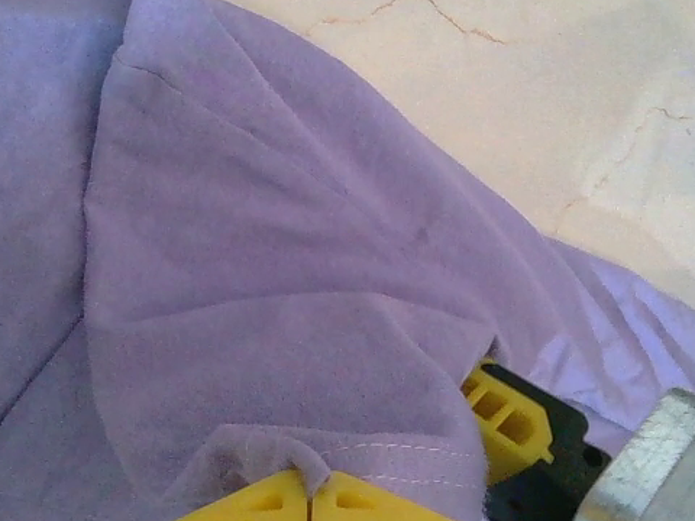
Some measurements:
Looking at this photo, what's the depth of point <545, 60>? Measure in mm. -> 322 millimetres
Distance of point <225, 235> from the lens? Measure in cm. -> 17.1 centimetres
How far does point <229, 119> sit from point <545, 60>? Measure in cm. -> 22.0 centimetres
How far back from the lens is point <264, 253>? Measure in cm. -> 17.6 centimetres
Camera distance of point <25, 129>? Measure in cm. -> 14.9 centimetres
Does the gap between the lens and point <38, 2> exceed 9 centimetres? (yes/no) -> yes
